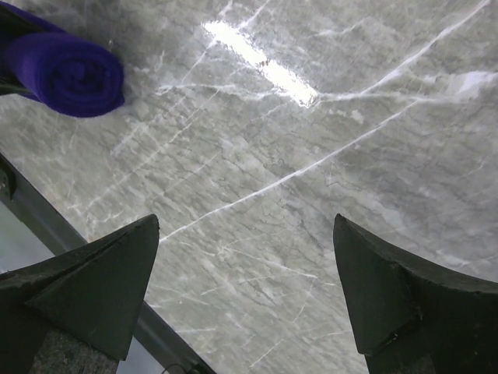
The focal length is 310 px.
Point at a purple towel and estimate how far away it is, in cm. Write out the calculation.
Pixel: (70, 74)
Edge pixels: (40, 101), (70, 35)
Apparent span = √((70 - 40)² + (101 - 35)²) = 72 px
True span ≈ 5.5 cm
Distance from the camera = focal length × true span / apparent span = 310 × 5.5 / 72 = 23.7 cm
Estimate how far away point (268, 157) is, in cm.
22.4
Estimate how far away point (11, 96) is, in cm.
38.5
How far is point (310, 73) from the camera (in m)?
0.183
